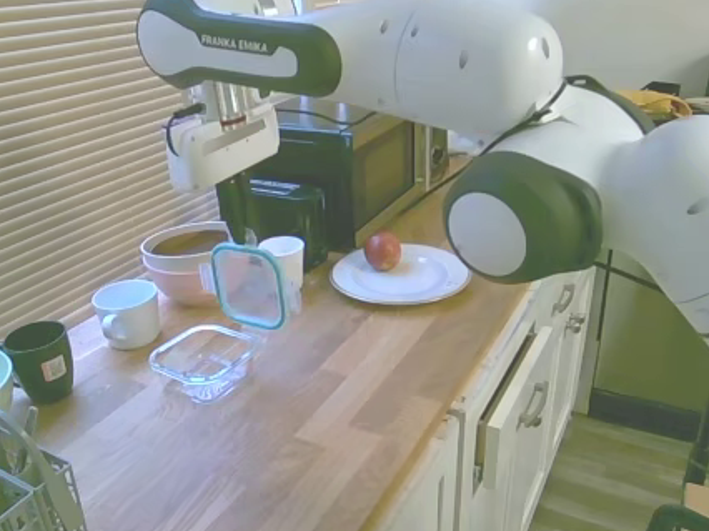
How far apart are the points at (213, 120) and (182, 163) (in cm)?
7.2
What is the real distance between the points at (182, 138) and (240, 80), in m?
0.169
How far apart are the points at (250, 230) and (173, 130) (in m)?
0.188
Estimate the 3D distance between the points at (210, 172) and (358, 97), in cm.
28.1
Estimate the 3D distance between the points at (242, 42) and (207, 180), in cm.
23.6
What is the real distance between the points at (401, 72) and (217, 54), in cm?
18.6
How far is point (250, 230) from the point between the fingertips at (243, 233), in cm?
1.2
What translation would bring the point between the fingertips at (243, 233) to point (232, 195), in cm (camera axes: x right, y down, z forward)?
-1.0, -4.6, -4.6
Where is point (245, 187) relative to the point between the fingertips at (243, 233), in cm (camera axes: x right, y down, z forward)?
0.5, -6.0, -2.8
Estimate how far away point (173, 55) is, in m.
0.648
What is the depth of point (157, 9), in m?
0.640
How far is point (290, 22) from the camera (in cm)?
57.4
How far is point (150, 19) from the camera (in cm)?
64.7
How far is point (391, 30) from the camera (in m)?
0.541
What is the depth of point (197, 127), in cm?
77.8
